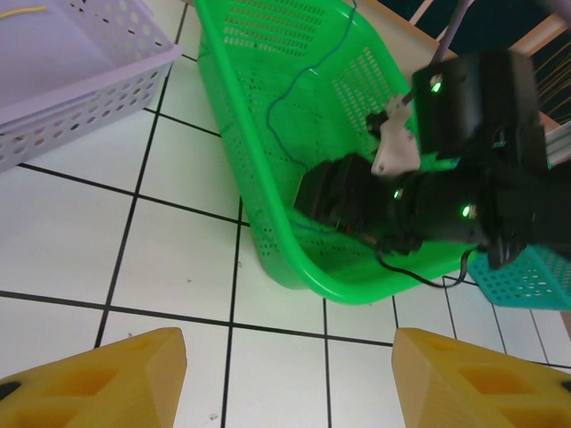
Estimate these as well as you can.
> whats closer to the camera point x=375, y=356 or point x=370, y=232
Point x=370, y=232
> Is the distance from the camera to point x=256, y=45 smaller than the distance from the camera to point x=120, y=113? Return a boolean.
False
> Work out how far point x=64, y=36 is from the camera's viewpoint. [m]
0.342 metres
> Depth estimate for point x=39, y=267, please. [m]
0.251 metres
> how far away is point x=84, y=103 from the camera in this shot
[m]
0.264 metres
> Please estimate how far point x=375, y=356 lies from point x=39, y=267. [m]
0.313 metres
> Quick check: how far is point x=84, y=103 from point x=120, y=113 in m?
0.062 metres
